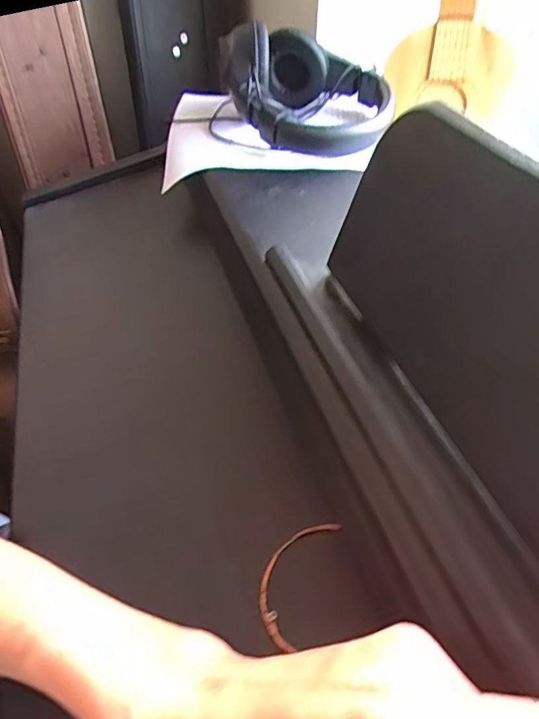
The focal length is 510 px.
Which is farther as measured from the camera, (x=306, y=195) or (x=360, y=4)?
(x=360, y=4)

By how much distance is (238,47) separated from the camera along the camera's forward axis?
1.862ft

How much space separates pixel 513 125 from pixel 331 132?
26.0cm

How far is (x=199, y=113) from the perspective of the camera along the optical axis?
61.8cm

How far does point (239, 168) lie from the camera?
1.710ft

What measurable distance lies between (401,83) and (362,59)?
10.67 inches

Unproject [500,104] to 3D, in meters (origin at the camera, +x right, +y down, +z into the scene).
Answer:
(0.268, -0.295, 0.586)

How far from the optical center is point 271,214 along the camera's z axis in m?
0.450

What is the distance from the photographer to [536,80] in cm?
58.6

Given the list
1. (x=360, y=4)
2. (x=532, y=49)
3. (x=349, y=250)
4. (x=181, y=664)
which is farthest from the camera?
(x=360, y=4)

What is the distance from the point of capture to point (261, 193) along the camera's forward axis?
0.473 metres

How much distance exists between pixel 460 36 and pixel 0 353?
2.767ft

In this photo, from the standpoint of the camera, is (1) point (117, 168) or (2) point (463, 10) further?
(1) point (117, 168)

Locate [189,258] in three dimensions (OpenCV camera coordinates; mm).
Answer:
(-84, -106, 531)

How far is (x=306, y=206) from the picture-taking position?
458 mm

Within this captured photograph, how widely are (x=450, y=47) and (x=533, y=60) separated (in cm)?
9.3

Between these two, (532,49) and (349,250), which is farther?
(532,49)

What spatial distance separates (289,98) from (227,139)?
0.147 metres

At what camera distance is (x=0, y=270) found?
0.866m

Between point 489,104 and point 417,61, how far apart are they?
10.0 cm

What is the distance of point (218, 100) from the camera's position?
2.042 ft

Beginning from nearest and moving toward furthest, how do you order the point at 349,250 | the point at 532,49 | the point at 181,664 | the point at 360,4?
the point at 181,664
the point at 349,250
the point at 532,49
the point at 360,4

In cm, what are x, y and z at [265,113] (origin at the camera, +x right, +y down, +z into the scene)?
(-0.4, -24.9, 51.2)
